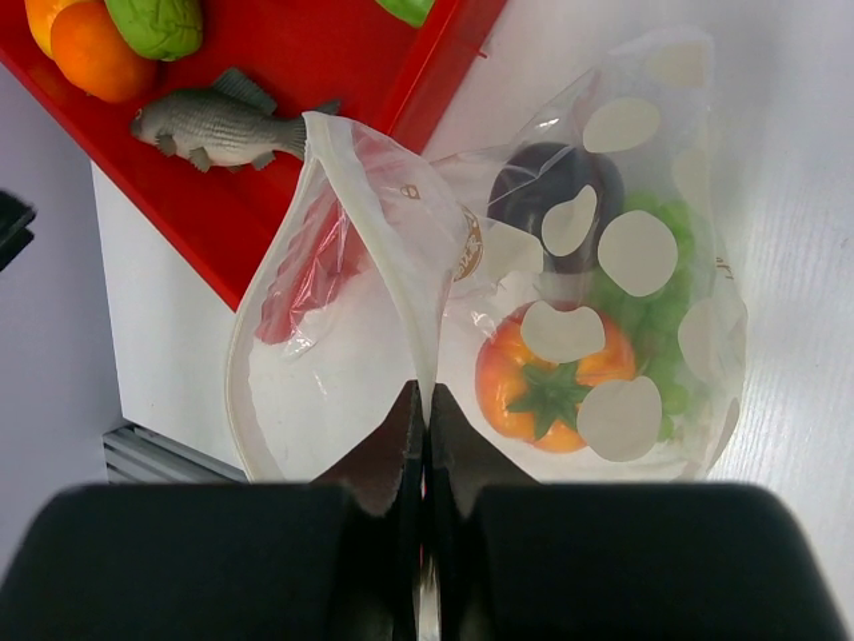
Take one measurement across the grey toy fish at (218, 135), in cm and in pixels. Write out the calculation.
Physical size ≈ 6.7 cm
Opposite edges: (215, 83), (220, 164)
Apparent size = √((220 - 215)² + (164 - 83)²) = 81 px
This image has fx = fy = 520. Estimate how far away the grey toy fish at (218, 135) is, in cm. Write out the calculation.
Distance = focal length × physical size / apparent size = 520 × 6.7 / 81 = 43.0 cm
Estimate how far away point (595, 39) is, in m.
0.294
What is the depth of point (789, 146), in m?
0.261
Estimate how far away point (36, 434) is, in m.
0.616
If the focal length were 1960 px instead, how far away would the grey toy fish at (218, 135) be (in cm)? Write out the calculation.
Distance = focal length × physical size / apparent size = 1960 × 6.7 / 81 = 162.1 cm
